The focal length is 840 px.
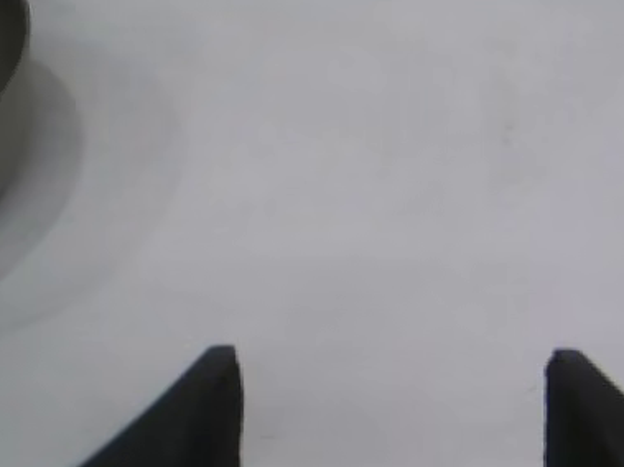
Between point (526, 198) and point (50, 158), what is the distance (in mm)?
249

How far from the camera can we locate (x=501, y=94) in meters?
0.47

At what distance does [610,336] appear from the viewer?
1.196 ft

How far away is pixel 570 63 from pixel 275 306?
0.23 meters

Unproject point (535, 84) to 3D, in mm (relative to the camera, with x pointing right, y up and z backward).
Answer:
(128, 85, -470)

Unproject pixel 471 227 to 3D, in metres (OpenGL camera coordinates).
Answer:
(0.078, 0.003, -0.409)

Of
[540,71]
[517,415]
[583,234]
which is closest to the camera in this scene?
[517,415]

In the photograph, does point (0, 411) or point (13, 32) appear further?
point (13, 32)

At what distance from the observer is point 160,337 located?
385 millimetres

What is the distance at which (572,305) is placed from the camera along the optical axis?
377 mm

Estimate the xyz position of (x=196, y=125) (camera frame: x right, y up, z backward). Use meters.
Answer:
(-0.063, 0.059, -0.470)

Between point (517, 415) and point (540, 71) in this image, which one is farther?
point (540, 71)

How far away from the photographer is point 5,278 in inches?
16.27

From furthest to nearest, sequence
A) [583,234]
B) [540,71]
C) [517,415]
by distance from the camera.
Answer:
[540,71]
[583,234]
[517,415]

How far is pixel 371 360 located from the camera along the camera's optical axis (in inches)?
14.49

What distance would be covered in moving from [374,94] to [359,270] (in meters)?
0.12

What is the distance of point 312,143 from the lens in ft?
1.49

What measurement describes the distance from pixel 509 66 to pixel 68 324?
0.28 metres

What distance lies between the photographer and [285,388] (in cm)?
36.3

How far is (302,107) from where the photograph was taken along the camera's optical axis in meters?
0.47

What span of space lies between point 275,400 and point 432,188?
0.14m

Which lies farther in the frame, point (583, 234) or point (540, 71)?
point (540, 71)

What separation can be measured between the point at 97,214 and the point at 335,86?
14.8cm
